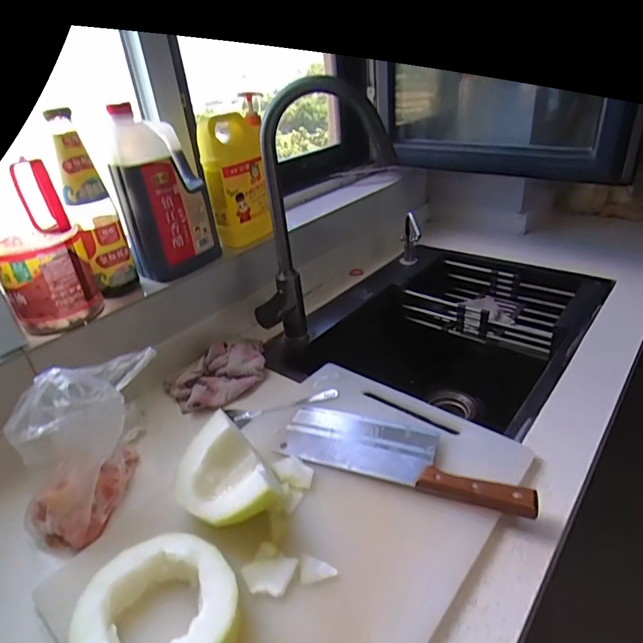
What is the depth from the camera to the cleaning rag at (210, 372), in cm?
72.5
